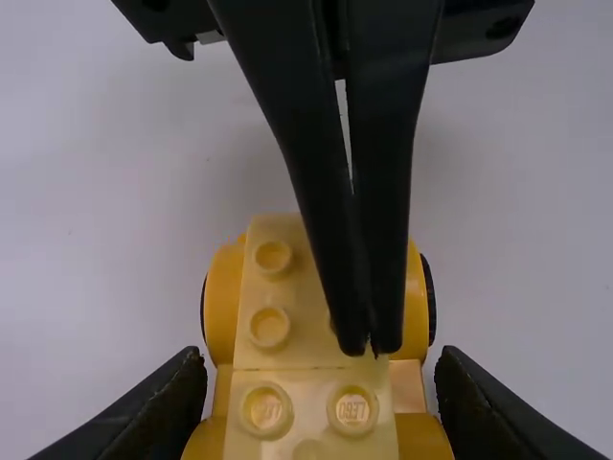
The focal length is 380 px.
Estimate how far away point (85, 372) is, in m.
0.119
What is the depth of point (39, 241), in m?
0.151
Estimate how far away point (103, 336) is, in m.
0.125
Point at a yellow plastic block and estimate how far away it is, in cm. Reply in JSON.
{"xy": [307, 414], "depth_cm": 7.1}
